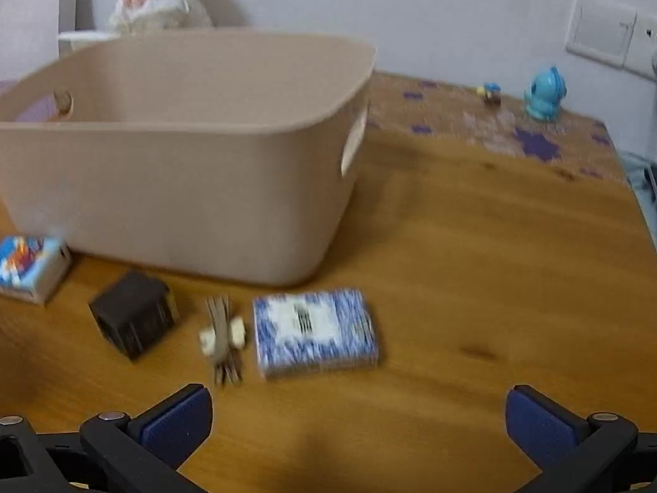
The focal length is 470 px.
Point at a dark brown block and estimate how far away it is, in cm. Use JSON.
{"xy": [134, 314], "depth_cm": 23.8}
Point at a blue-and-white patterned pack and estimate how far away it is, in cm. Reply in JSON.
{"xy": [314, 331], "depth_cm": 25.0}
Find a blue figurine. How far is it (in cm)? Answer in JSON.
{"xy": [544, 94], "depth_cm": 52.4}
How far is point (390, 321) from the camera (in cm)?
28.8
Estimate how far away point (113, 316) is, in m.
0.235
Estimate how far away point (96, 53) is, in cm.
36.6
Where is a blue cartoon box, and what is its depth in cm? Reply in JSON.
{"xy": [25, 269], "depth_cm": 26.8}
